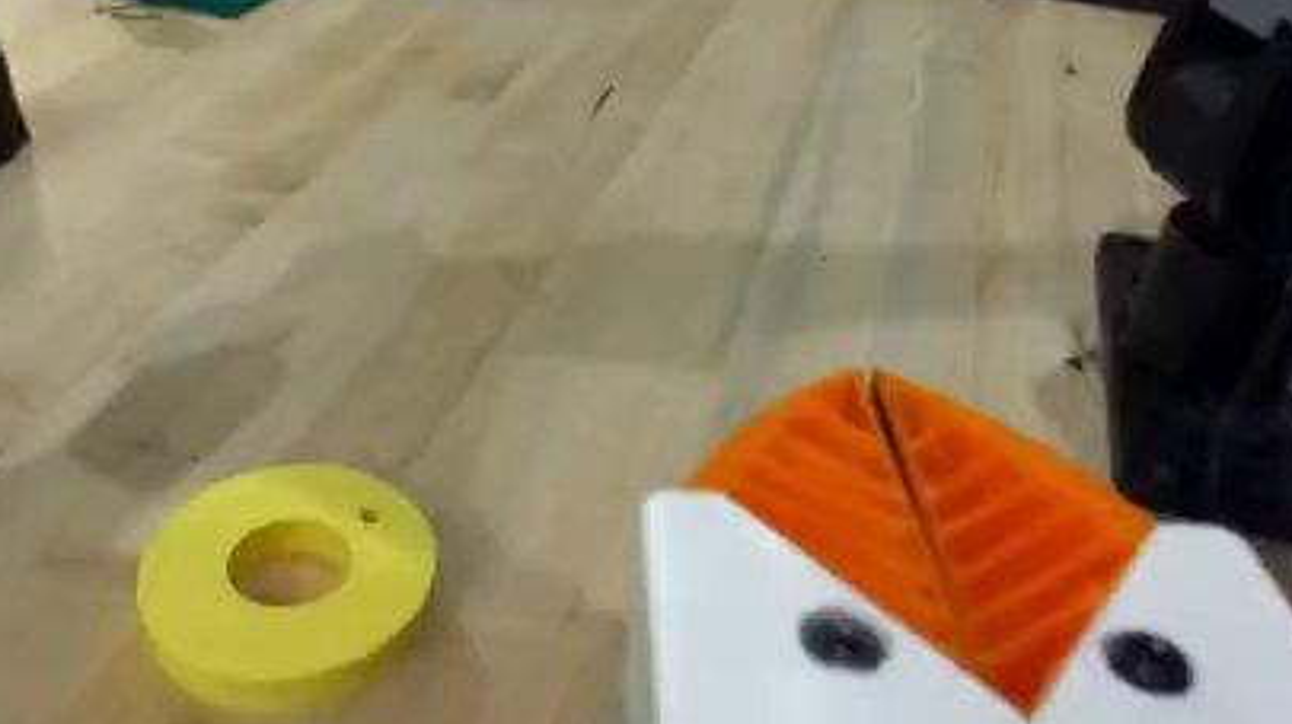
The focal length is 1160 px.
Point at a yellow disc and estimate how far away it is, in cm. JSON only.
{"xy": [288, 562], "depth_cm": 37.1}
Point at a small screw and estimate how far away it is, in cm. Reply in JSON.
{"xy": [840, 639], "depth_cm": 11.6}
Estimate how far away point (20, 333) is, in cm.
46.7
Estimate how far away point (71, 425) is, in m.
0.424
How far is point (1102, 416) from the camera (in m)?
0.469
